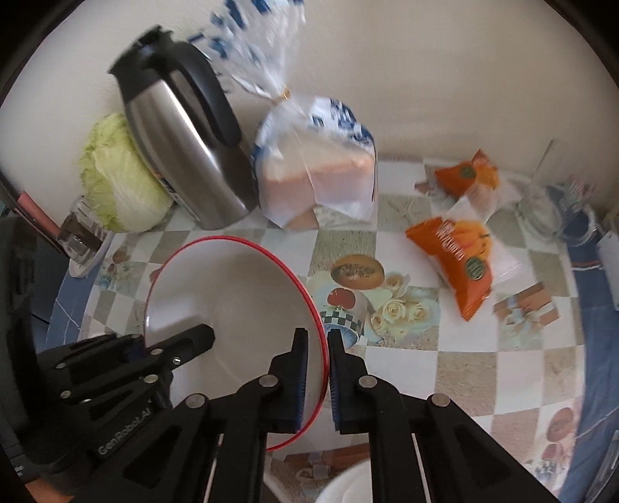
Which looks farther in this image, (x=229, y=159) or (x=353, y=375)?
(x=229, y=159)

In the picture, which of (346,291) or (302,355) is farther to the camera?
(346,291)

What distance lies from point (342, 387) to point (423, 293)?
167 millimetres

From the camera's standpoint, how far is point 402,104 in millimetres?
236

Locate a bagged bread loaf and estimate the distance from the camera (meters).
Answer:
(317, 170), 0.182 meters

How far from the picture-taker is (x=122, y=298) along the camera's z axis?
29.3cm

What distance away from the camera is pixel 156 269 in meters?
0.301

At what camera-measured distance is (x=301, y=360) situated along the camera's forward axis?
0.092m

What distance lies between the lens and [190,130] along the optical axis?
0.193 m

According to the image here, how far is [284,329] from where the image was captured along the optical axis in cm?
13.5

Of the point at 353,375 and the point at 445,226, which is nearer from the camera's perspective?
the point at 353,375

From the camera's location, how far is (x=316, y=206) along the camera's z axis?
22.1 cm

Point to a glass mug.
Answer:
(549, 208)

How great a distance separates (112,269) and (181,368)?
359mm

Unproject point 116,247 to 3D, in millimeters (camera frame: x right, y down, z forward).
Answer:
(-401, -51, 358)

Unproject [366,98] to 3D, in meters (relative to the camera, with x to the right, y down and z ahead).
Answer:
(0.068, -0.224, 0.240)

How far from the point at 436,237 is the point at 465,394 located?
0.149 metres

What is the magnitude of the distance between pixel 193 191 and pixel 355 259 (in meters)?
0.206

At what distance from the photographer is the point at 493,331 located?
0.178m
